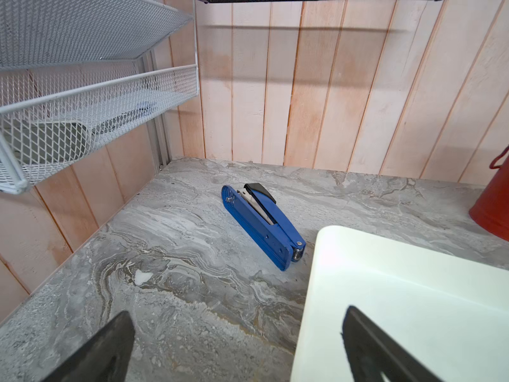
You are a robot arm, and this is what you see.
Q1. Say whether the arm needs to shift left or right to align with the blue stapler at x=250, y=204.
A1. right

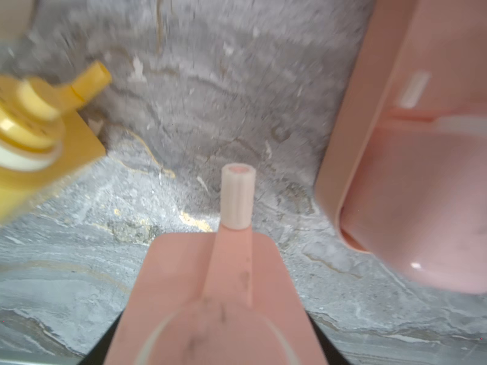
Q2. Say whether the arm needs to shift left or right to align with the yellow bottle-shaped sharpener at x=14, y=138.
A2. left

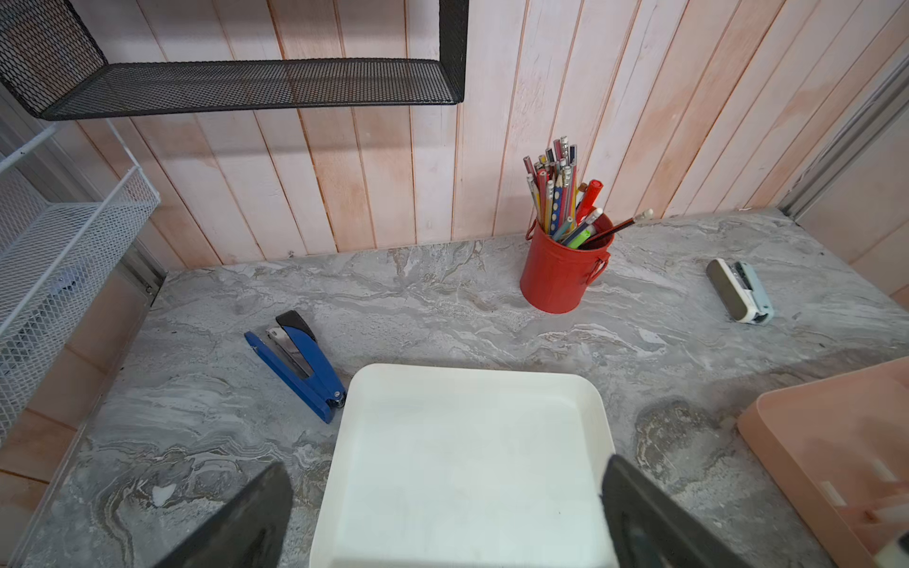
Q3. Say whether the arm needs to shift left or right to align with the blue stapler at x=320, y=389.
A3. left

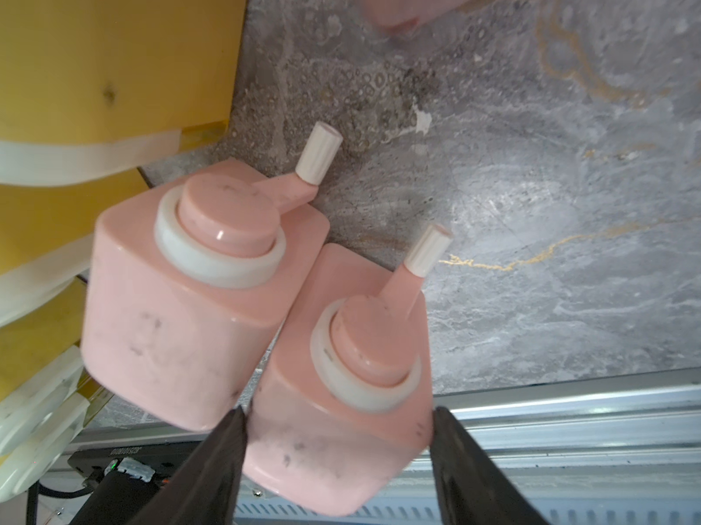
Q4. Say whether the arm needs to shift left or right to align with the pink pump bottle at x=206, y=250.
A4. left

